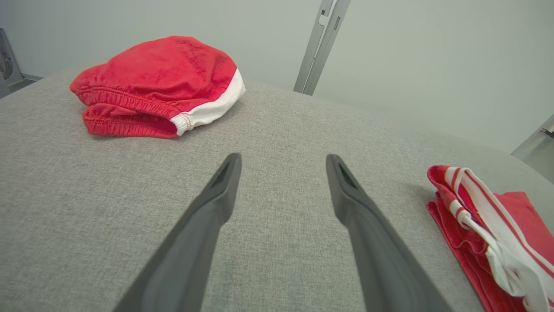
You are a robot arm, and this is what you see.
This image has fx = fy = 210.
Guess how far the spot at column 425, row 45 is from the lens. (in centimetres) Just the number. 64.0
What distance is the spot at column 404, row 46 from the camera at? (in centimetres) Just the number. 64.5
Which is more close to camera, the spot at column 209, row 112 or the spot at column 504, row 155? spot at column 209, row 112
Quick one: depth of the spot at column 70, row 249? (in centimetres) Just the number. 13.3
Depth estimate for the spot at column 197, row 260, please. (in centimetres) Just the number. 6.3
